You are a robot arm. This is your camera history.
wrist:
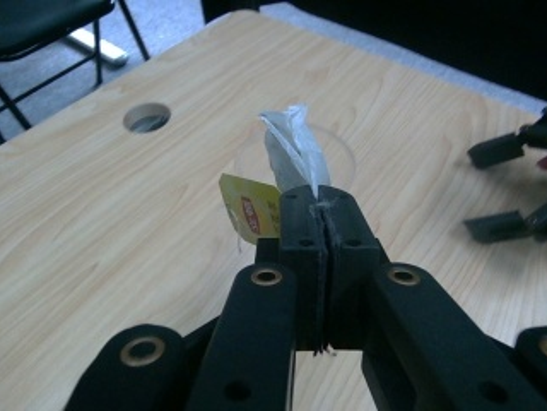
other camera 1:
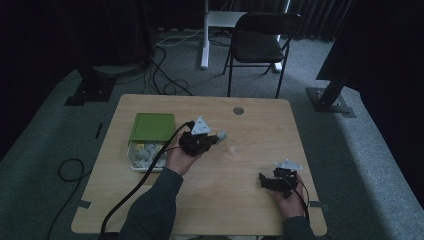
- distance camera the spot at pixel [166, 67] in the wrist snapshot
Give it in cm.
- Close to 45.2 cm.
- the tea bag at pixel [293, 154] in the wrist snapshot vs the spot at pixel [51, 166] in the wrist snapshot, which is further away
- The spot at pixel [51, 166] in the wrist snapshot lies farther out.
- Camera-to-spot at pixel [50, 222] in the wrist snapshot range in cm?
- Looks like 31.3 cm.
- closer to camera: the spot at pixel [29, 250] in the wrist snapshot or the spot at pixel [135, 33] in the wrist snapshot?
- The spot at pixel [29, 250] in the wrist snapshot, by the look of it.
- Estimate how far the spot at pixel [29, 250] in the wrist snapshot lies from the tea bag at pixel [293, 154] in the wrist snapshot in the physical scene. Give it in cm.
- Approximately 26.8 cm.
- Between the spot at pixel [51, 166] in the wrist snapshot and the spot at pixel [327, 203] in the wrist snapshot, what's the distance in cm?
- Close to 33.6 cm.
